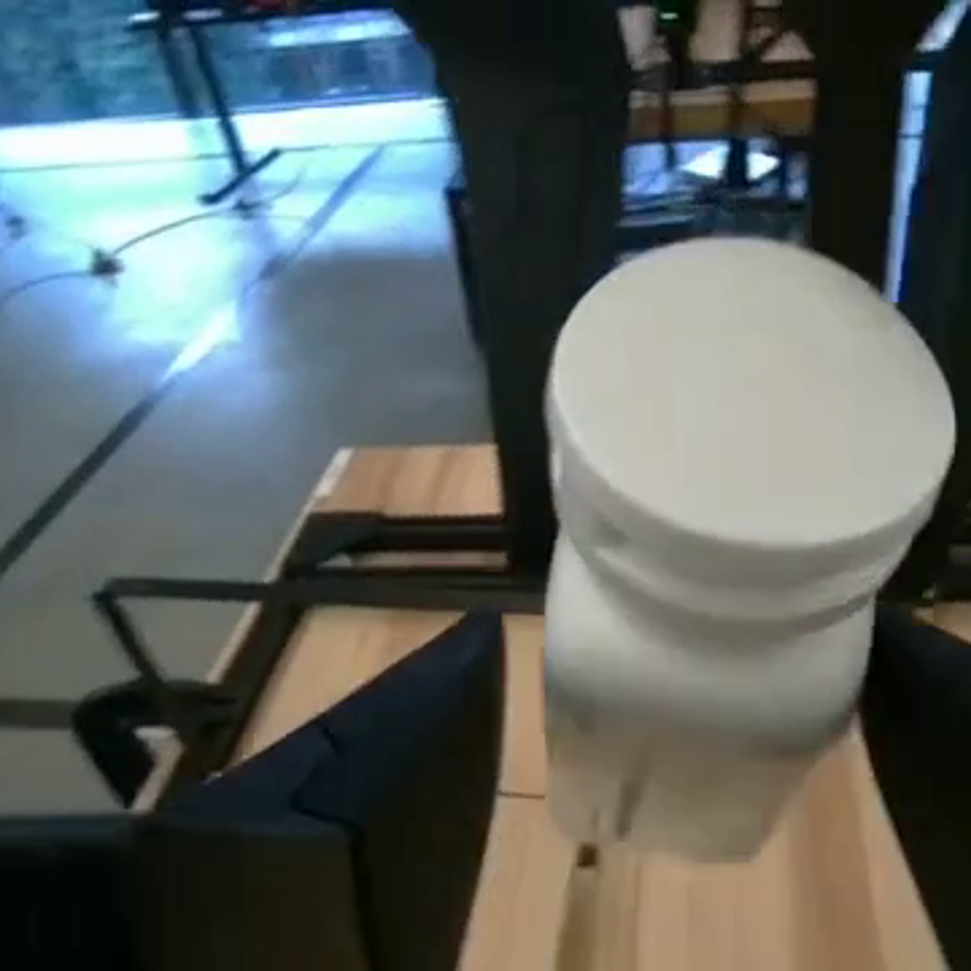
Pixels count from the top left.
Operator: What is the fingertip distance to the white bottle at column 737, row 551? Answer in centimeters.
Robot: I'd put it at 4.0 centimeters.
